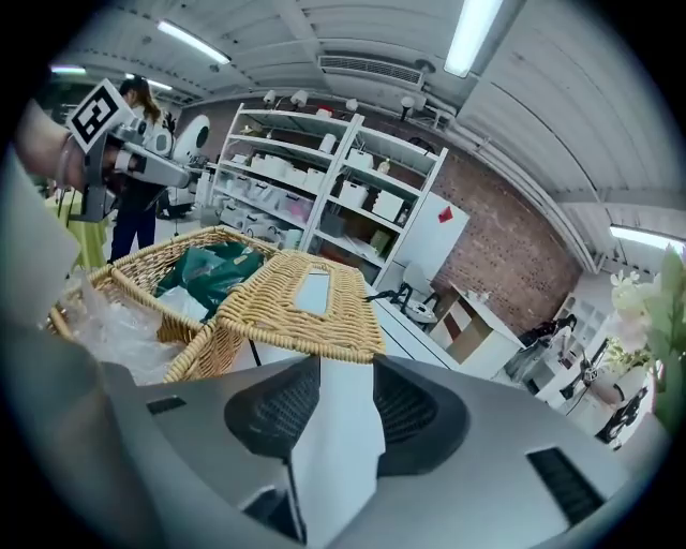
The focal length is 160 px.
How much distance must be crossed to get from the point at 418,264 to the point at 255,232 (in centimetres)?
187.7

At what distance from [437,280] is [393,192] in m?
1.43

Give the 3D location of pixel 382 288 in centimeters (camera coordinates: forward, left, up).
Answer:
(188.6, -42.1, -15.7)

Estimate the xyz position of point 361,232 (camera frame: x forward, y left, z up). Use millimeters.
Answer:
(2315, -222, 638)

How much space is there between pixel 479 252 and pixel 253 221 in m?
3.21

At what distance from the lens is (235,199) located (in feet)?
6.52

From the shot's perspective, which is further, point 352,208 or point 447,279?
point 447,279

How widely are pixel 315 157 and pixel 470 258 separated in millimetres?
2527

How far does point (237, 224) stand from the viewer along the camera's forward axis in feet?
6.49

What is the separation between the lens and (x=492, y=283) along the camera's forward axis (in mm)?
2070

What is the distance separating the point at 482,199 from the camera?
5.810ft

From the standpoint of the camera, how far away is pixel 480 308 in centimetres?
148.9

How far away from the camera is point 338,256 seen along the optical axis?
2.40 meters

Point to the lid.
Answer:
(306, 306)

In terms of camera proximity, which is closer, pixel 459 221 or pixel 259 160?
pixel 459 221

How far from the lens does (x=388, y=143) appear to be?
1432 mm

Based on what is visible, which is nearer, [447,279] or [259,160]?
[259,160]

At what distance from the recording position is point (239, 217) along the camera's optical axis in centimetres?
192.9
